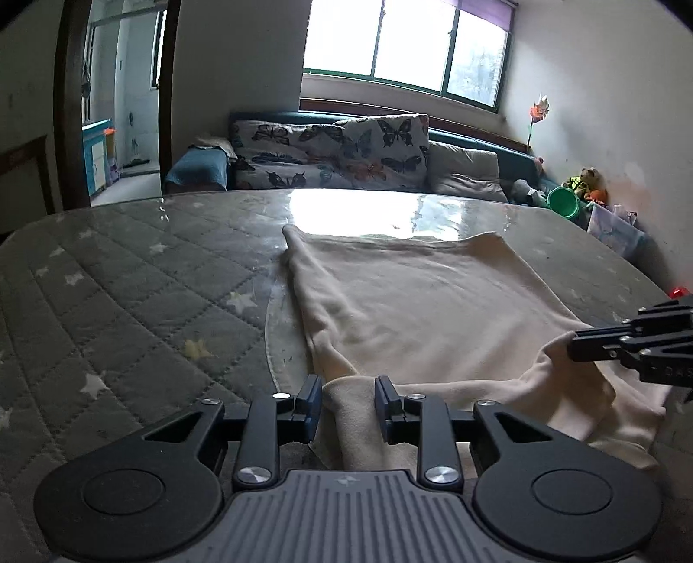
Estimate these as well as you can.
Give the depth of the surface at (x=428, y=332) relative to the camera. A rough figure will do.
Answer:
It's about 24 cm away.
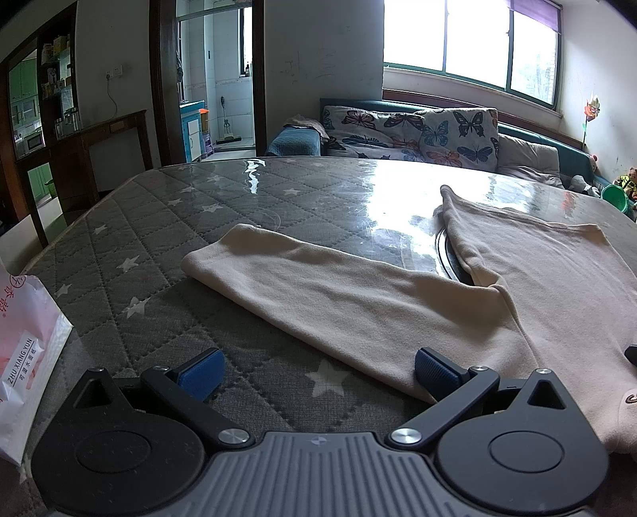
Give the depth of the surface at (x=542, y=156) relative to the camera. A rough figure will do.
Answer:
It's about 153 cm away.
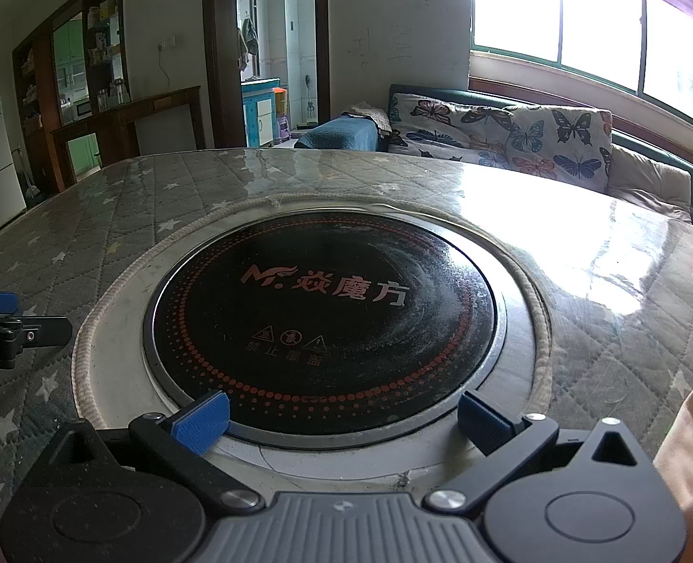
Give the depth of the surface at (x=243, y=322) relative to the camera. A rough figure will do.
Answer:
It's about 21 cm away.
